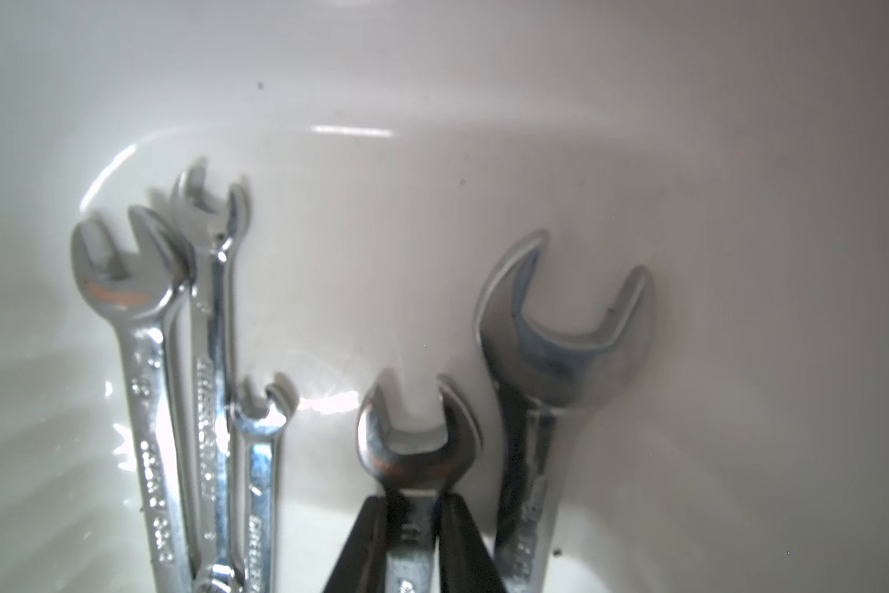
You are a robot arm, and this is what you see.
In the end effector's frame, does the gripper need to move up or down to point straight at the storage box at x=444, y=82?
It's up.
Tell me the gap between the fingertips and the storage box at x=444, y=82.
The gap is 9.6cm.
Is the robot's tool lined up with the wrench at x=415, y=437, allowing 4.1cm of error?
Yes
